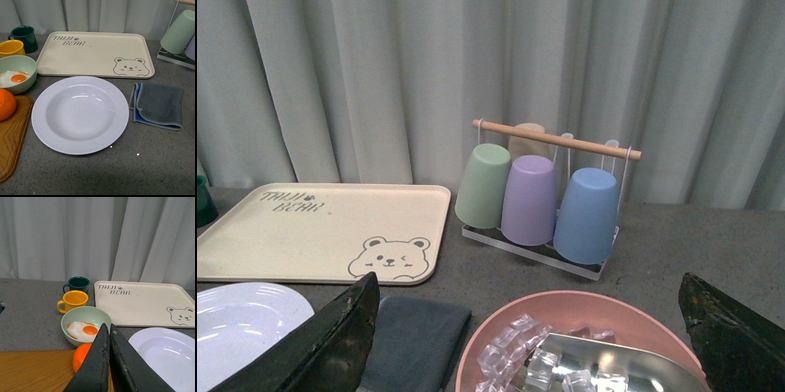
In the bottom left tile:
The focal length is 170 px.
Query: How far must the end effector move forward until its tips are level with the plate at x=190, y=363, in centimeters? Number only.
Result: 18.9
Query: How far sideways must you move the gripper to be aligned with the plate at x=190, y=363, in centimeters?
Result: 23.4 right
